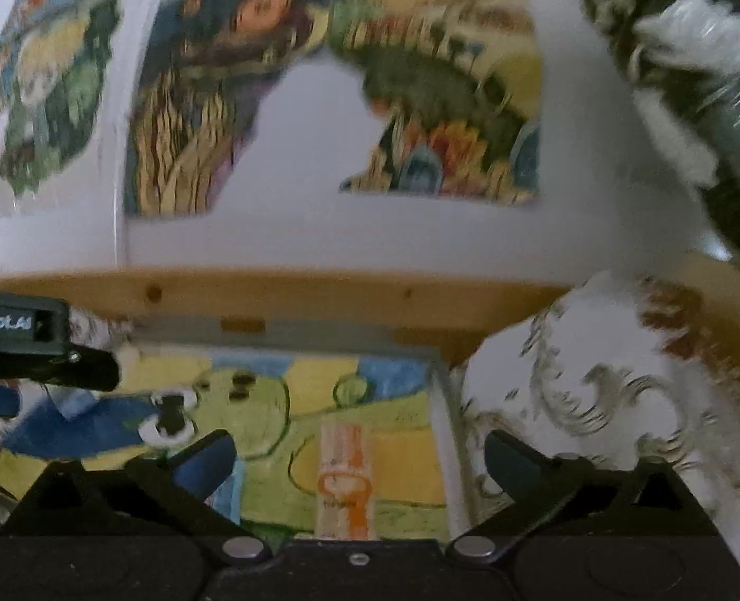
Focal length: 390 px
**What's the z-distance of point [216, 116] from the camera?**
Approximately 43.1 cm.

**Under 22 cm from the camera, point [425, 197]? Yes or no?**
No.

**What's the depth of point [66, 136] in this frame?**
Approximately 42.3 cm.

**From where this photo was taken, how far away is point [257, 168]?**
Approximately 44.7 cm.

